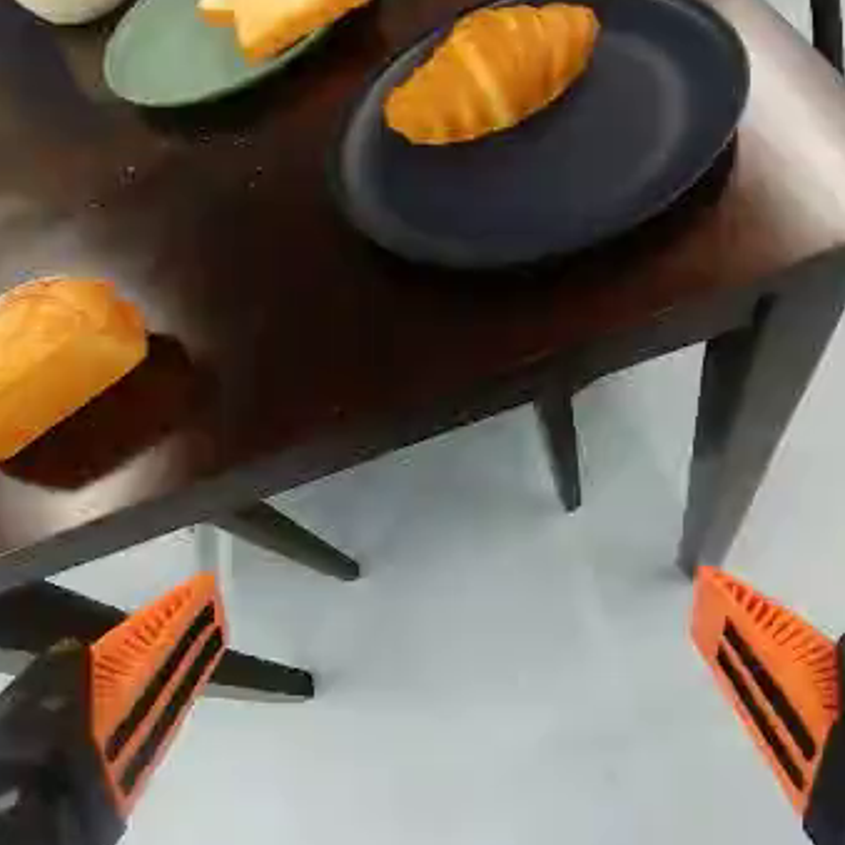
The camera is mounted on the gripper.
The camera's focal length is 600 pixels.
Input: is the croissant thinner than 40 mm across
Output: no
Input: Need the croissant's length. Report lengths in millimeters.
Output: That's around 119 mm.
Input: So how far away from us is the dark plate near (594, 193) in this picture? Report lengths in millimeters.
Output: I'd estimate 333 mm.
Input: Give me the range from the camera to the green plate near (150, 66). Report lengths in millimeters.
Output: About 533 mm.
